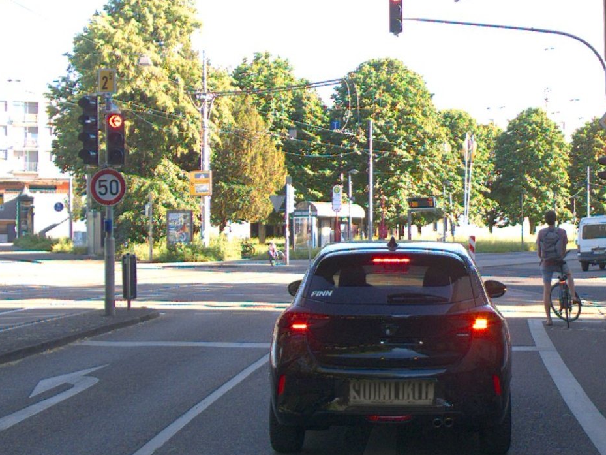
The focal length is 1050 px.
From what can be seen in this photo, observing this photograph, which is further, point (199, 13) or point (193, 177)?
point (199, 13)

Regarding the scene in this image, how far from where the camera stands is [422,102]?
75371 mm

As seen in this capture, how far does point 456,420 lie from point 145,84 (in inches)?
2142

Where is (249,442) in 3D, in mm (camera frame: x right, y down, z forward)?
(-385, 1494, 7768)

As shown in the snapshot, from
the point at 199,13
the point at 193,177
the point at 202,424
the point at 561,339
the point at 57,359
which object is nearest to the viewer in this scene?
the point at 202,424

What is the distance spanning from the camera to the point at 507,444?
270 inches

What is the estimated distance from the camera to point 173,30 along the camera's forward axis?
59.8m

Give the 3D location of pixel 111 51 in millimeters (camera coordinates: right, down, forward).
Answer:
(-10172, -8978, 58161)

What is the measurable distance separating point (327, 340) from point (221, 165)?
57846mm

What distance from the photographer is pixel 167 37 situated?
5992 centimetres

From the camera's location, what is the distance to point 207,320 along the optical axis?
60.4ft

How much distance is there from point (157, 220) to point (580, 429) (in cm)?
5352

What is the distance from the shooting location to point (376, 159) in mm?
74545

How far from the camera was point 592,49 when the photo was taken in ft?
56.2

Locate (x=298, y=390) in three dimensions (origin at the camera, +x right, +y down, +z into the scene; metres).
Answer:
(-0.03, 1.04, 7.09)

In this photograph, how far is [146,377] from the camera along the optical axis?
444 inches

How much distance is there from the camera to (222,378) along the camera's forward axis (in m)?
11.2

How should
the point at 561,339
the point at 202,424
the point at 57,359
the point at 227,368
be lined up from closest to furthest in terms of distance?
the point at 202,424, the point at 227,368, the point at 57,359, the point at 561,339

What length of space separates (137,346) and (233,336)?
1563 mm

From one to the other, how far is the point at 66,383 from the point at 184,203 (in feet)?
168

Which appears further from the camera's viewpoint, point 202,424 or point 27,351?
point 27,351

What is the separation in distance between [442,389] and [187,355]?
6.84m
